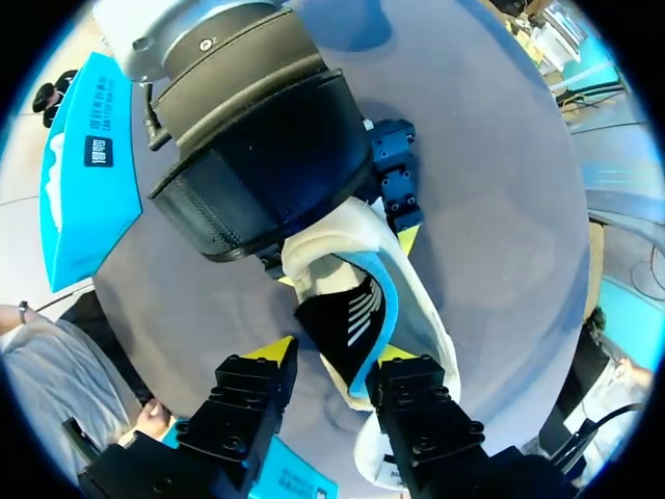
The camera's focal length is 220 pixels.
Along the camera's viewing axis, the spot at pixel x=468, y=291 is twenty-one centimetres out.
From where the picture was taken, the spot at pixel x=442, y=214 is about nineteen centimetres away.
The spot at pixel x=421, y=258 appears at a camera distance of twenty centimetres.
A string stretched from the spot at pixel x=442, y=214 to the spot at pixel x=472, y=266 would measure seven centimetres.
